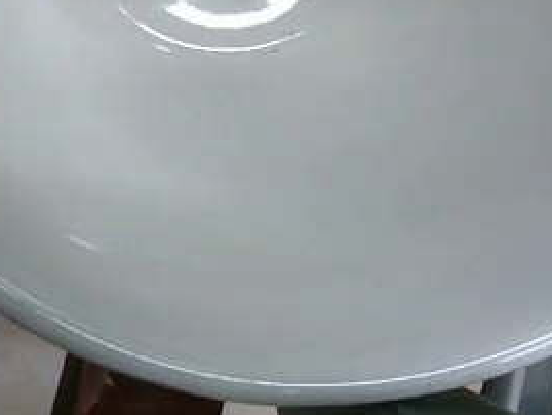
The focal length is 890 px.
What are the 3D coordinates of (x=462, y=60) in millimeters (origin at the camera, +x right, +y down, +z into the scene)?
(25, -20, 129)

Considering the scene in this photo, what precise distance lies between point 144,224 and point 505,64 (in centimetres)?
5.4

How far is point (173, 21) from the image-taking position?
15.2 cm

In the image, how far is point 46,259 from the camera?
0.09 meters

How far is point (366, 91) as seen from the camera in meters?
0.13

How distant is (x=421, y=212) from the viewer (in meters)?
0.11

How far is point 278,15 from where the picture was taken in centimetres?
15.4

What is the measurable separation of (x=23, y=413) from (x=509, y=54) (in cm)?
11.6

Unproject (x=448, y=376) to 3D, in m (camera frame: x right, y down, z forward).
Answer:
(0.017, 0.018, 0.098)

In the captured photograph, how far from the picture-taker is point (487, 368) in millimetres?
99

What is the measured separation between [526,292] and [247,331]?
0.03m

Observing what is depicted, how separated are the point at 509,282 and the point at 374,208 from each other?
19 millimetres

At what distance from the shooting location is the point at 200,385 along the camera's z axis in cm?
9.3

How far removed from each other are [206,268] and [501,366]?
0.109 ft

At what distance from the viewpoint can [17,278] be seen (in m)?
0.09

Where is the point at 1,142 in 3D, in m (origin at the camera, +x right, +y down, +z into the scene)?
(-0.032, -0.008, 0.101)

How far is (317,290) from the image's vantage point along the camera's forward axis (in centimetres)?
10.5
